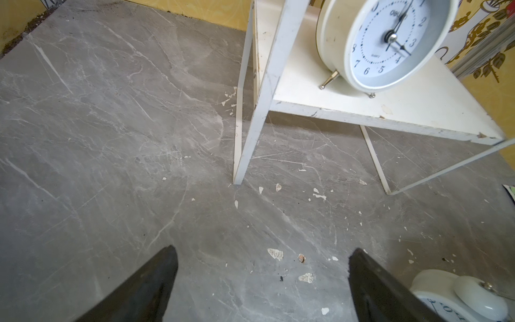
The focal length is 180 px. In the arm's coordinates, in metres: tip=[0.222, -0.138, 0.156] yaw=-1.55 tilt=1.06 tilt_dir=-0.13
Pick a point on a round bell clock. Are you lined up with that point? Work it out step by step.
Round bell clock: at (378, 39)
Going straight down, the gripper lands at: (228, 269)
Error right in the picture ≈ 0.077 m
Error up in the picture ≈ 0.130 m
Picture right, in the arm's axes = (cos(yaw), sin(yaw)) = (cos(-1.55), sin(-1.55)) = (0.021, -1.000)
Picture up, in the arm's axes = (-sin(yaw), cos(yaw)) = (1.000, 0.021)
Move = error right · picture right + error up · picture up = 0.077 · (0.021, -1.000) + 0.130 · (1.000, 0.021) = (0.132, -0.074) m
New position = tip + move = (0.222, -0.138) + (0.132, -0.074) = (0.354, -0.212) m
Distance to move = √(0.132² + (-0.074)²) = 0.151 m
Lined up (within 0.02 m)? 0.151 ≥ 0.02, so no
